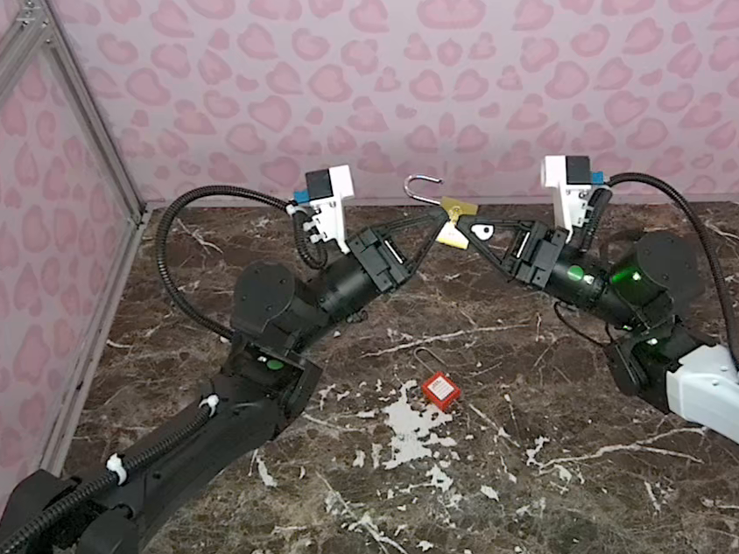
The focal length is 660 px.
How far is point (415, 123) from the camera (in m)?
1.138
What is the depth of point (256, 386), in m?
0.597
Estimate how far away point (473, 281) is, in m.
1.114
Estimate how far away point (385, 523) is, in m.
0.858
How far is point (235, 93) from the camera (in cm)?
108.1
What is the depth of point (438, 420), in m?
0.951
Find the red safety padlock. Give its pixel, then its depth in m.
(439, 389), 0.960 m
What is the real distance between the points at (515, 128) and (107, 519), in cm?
89.7
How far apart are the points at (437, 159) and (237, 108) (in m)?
0.358
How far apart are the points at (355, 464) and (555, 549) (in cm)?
28.5
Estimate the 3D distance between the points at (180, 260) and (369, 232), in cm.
63.4
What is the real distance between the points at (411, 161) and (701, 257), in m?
0.540
